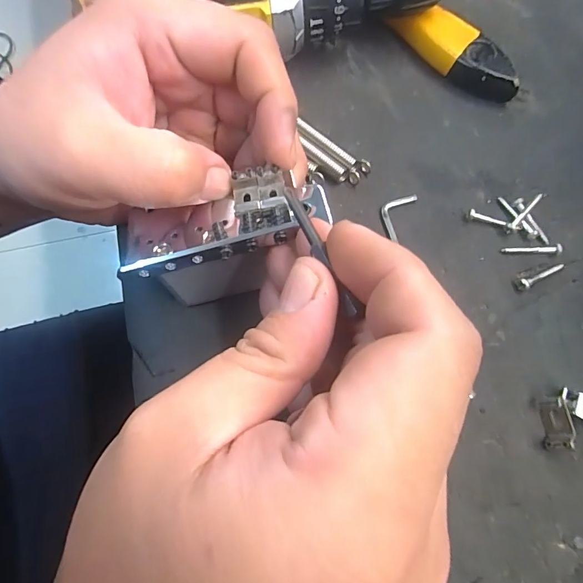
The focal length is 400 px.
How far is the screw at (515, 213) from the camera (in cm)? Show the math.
Edge pixels: (497, 197), (535, 238)
Actual size ~ 2.8 cm
Apparent size = sqrt((535 - 497)**2 + (238 - 197)**2) = 56 px
Distance from the camera = focal length * actual size / apparent size = 400 * 2.8 / 56 = 20.0 cm
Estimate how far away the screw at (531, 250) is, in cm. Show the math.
Edge pixels: (501, 253), (562, 248)
Actual size ~ 3.0 cm
Apparent size = sqrt((562 - 501)**2 + (253 - 248)**2) = 61 px
Distance from the camera = focal length * actual size / apparent size = 400 * 3.0 / 61 = 19.7 cm
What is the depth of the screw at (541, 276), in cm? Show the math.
Edge pixels: (513, 284), (564, 268)
Actual size ~ 2.6 cm
Apparent size = sqrt((564 - 513)**2 + (284 - 268)**2) = 53 px
Distance from the camera = focal length * actual size / apparent size = 400 * 2.6 / 53 = 19.6 cm
